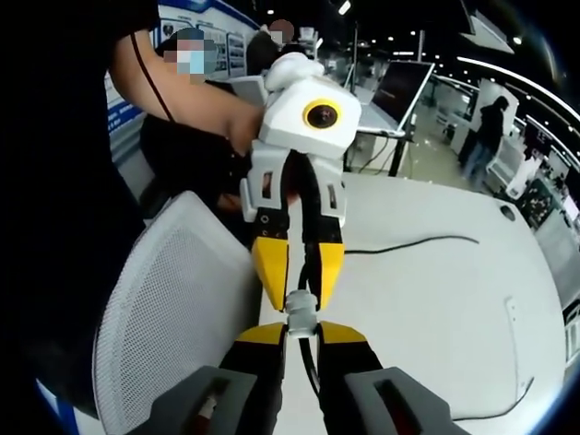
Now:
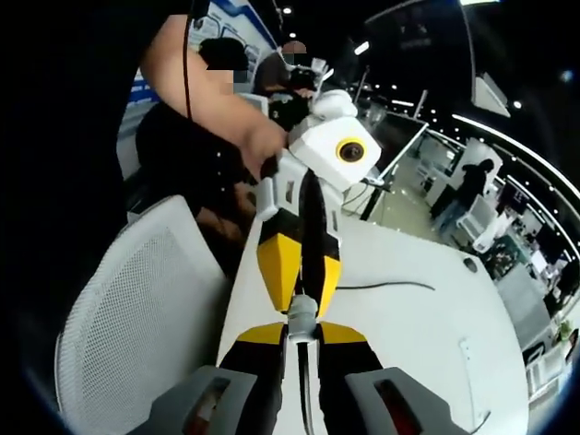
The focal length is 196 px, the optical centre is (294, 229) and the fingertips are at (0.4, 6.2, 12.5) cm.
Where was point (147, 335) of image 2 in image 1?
[184, 333]
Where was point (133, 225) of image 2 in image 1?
[148, 231]
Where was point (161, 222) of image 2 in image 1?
[176, 221]
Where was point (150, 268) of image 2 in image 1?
[175, 268]
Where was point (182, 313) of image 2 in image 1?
[215, 304]
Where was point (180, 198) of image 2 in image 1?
[190, 194]
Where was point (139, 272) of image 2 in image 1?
[164, 274]
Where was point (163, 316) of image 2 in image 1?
[197, 310]
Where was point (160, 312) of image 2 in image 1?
[193, 307]
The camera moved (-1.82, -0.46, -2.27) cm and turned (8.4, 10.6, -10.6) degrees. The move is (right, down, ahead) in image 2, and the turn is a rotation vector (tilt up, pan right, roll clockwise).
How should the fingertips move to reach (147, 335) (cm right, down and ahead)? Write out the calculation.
Match in image 1: (184, 333)
Lens distortion: too large to triangulate
Estimated depth ≈ 17.6 cm
Right of the camera ≈ -19.7 cm
Down from the camera ≈ 14.3 cm
From the fingertips = (right, down, depth) − fingertips = (-19.7, 14.3, 17.6) − (0.4, 6.2, 12.5) = (-20.1, 8.1, 5.1) cm
Between the fingers? no
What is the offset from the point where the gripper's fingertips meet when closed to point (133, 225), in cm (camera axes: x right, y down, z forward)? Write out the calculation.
Match in image 1: (148, 231)
Lens distortion: too large to triangulate
Estimated depth ≈ 18.1 cm
Right of the camera ≈ -20.1 cm
Down from the camera ≈ -0.5 cm
From the fingertips = (right, down, depth) − fingertips = (-20.1, -0.5, 18.1) − (0.4, 6.2, 12.5) = (-20.5, -6.7, 5.6) cm
Between the fingers? no
